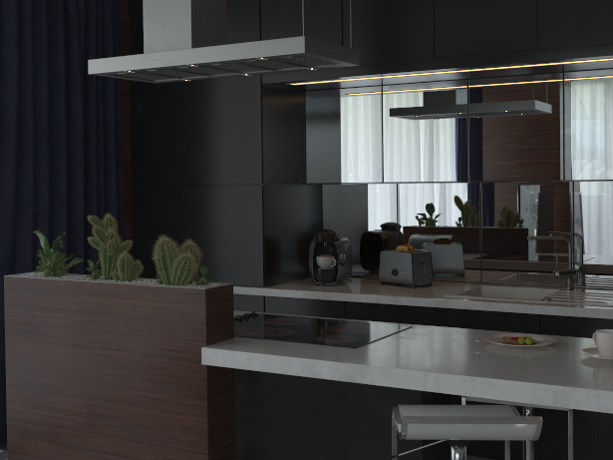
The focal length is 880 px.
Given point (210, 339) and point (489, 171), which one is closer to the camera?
point (210, 339)

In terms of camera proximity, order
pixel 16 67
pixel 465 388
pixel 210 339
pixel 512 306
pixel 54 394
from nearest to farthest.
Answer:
pixel 465 388, pixel 210 339, pixel 54 394, pixel 512 306, pixel 16 67

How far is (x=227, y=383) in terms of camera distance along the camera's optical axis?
10.7 ft

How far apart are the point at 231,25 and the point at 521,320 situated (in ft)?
7.24

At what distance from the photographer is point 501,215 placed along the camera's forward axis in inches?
190

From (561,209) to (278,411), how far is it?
86.1 inches

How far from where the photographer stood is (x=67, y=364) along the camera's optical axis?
11.4 ft

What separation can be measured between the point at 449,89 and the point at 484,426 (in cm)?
268

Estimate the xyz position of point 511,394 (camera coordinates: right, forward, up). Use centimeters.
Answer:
(59, 257, -47)

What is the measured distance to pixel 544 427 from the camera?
4.10 meters

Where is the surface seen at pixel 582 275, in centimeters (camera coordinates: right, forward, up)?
(144, 464, -24)

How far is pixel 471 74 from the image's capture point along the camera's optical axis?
4.47 metres

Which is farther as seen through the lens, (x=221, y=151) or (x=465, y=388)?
(x=221, y=151)

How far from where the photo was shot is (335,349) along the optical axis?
305 cm

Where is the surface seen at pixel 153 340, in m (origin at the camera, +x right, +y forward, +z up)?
(-0.56, 3.25, -0.41)

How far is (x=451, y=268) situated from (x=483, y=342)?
1852mm

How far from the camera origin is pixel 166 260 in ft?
10.6

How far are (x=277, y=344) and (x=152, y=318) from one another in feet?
1.59

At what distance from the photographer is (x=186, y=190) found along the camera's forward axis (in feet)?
16.5

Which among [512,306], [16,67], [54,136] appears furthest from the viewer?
[54,136]

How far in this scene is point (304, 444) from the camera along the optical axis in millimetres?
3168

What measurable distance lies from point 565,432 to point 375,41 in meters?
2.06

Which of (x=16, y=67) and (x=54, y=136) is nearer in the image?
(x=16, y=67)
